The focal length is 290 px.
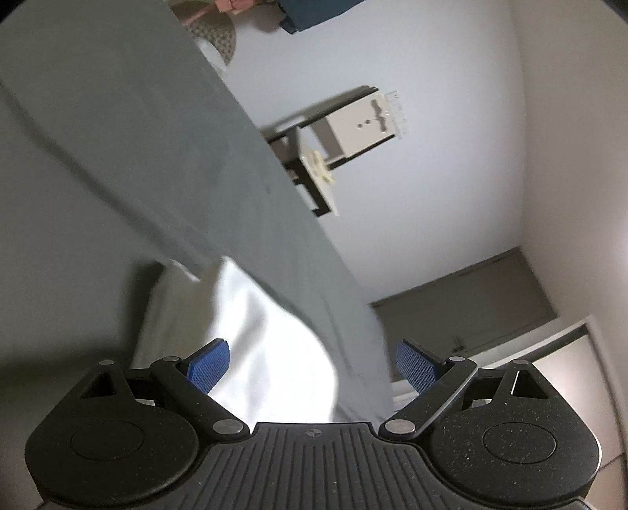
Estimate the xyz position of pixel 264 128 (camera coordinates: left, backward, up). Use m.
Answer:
(0.261, -1.512, 0.809)

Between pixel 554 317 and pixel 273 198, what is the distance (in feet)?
9.571

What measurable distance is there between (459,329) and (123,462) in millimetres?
2802

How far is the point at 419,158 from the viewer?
173.7 cm

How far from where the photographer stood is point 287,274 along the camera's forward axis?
326 mm

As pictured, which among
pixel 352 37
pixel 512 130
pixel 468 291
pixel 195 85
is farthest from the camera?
pixel 468 291

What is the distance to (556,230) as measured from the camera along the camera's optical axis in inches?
68.79

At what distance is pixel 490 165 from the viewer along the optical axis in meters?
1.796

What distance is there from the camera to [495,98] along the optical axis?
139.1cm

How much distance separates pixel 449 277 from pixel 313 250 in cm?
265.1

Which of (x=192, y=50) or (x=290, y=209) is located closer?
(x=192, y=50)

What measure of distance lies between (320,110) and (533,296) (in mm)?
2495

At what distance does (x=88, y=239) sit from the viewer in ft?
0.339

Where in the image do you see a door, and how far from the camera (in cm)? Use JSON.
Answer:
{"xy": [471, 306], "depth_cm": 248.3}

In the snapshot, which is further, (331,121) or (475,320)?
(475,320)

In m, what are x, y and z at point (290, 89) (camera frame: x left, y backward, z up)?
(0.109, -1.354, 0.970)

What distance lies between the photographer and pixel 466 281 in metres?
2.624

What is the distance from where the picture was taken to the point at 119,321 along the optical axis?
109mm

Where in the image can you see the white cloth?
(251, 333)
